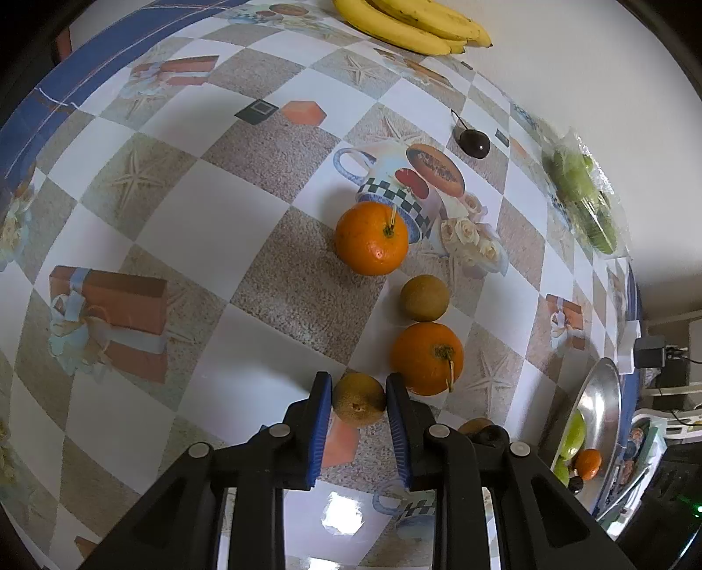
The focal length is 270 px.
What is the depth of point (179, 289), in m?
0.111
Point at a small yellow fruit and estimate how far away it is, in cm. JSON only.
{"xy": [359, 394], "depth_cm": 11.2}
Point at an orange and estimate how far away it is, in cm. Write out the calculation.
Pixel: (422, 353)
Opposite edges: (407, 328), (449, 386)
Size in pixels = √((449 − 407)² + (386 − 328)²) = 72 px
Physical size ≈ 3.4 cm
Distance = focal length × physical size / size in pixels = 270 × 3.4 / 72 = 12.8 cm
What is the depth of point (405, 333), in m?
0.128
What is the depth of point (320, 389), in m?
0.099
